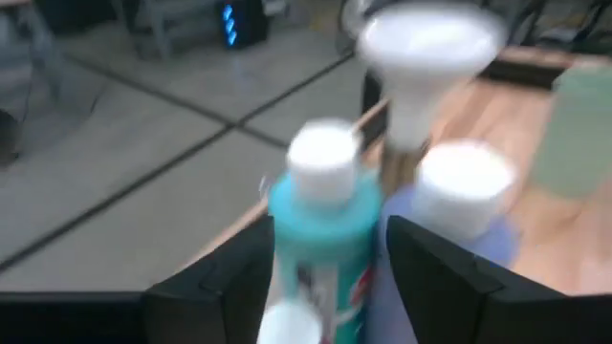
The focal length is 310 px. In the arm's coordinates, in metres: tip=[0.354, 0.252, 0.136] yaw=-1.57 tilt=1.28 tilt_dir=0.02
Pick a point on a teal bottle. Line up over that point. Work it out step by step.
Teal bottle: at (321, 228)
Going straight down, the gripper lands at: (337, 262)
Gap right in the image: about -0.005 m
Gap up in the image: about 0.007 m
Image right, in the arm's axes = (cos(yaw), sin(yaw)) = (cos(-1.57), sin(-1.57)) = (0.001, -1.000)
Image up, in the arm's axes = (-sin(yaw), cos(yaw)) = (1.000, 0.001)
Move = gap right * image right + gap up * image up = -0.005 * (0.001, -1.000) + 0.007 * (1.000, 0.001) = (0.007, 0.005) m
New position = tip + move = (0.354, 0.252) + (0.007, 0.005) = (0.361, 0.257) m
Length of the move = sqrt(0.007^2 + 0.005^2) = 0.009 m
Lined up to begin with (within 0.02 m)? 0.009 < 0.02, so yes
